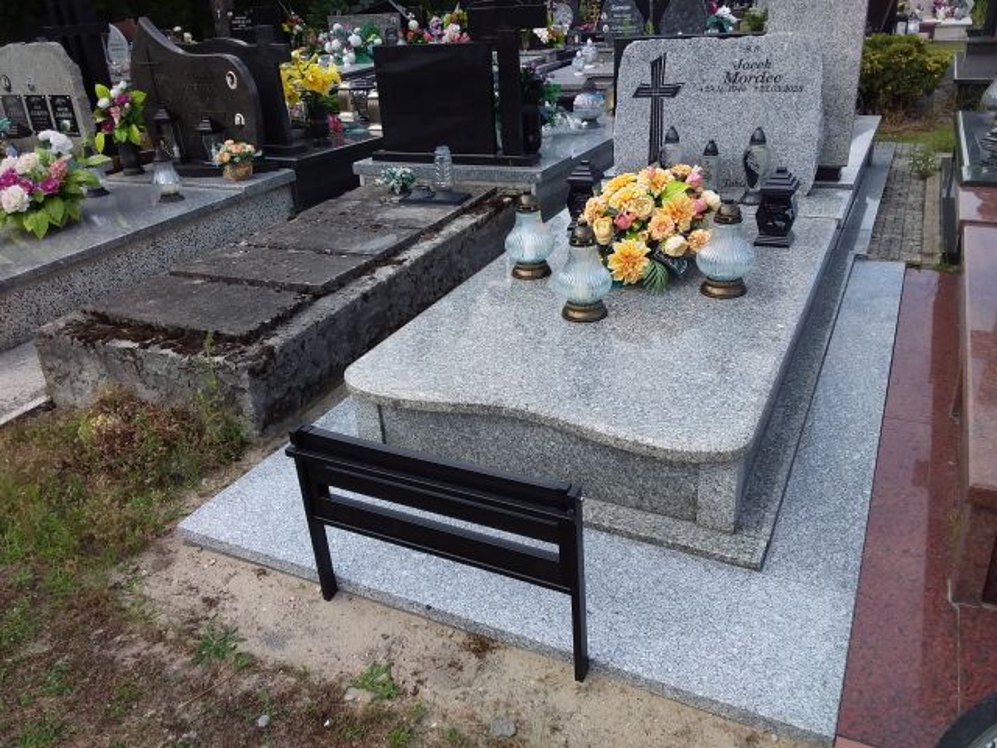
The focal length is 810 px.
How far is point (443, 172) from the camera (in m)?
4.421
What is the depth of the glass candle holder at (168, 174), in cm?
430.2
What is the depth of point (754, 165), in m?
3.646
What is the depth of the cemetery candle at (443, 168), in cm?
446.2
